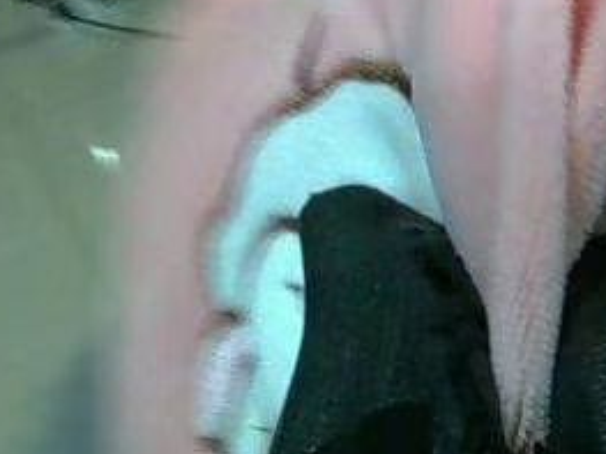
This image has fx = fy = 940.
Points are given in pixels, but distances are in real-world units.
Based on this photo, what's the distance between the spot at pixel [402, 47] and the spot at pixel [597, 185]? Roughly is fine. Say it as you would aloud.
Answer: four centimetres
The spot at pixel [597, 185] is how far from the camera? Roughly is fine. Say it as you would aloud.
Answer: seven centimetres
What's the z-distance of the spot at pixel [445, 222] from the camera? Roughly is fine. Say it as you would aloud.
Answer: eight centimetres
